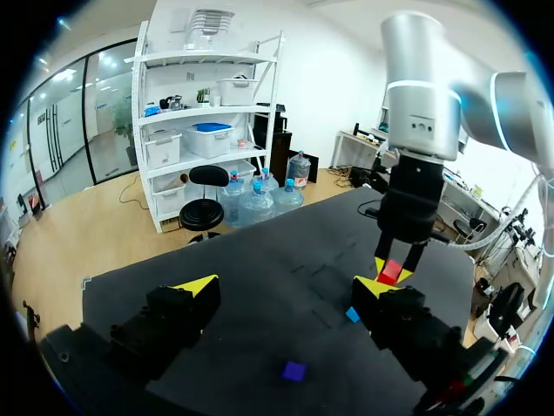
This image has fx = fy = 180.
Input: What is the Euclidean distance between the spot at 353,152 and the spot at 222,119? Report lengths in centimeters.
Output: 227.5 cm
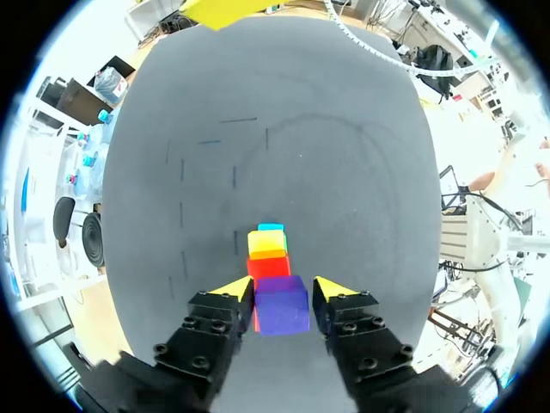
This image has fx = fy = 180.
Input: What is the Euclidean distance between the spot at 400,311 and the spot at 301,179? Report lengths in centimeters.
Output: 30.2 cm
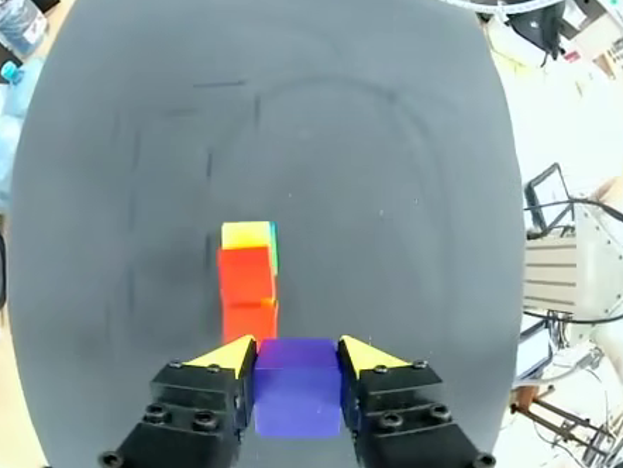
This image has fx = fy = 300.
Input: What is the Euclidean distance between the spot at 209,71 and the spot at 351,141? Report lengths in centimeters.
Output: 17.7 cm
